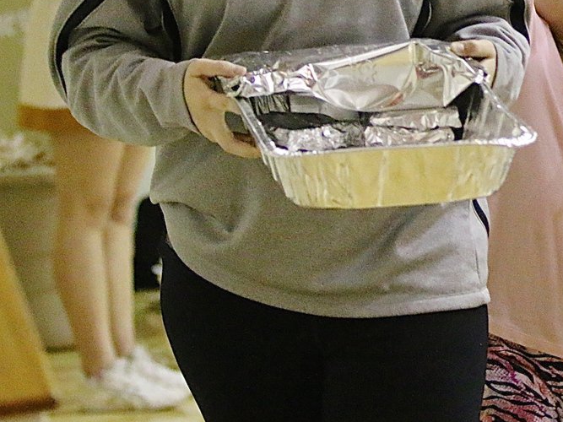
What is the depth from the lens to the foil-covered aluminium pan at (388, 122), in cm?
518.6
